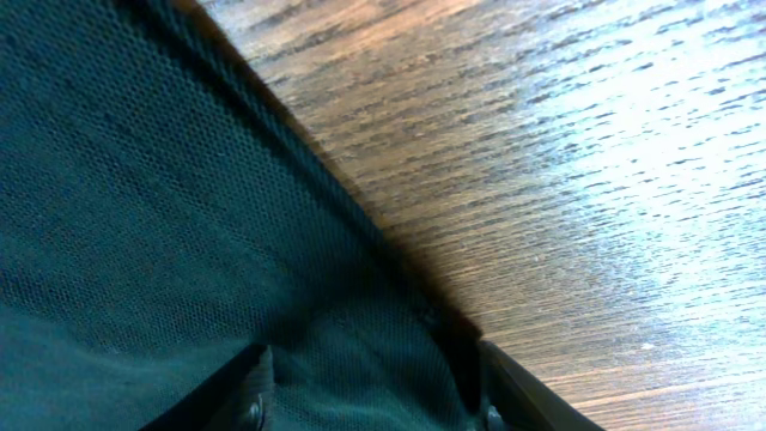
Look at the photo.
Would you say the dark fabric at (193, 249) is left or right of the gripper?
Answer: Pretty sure it's left.
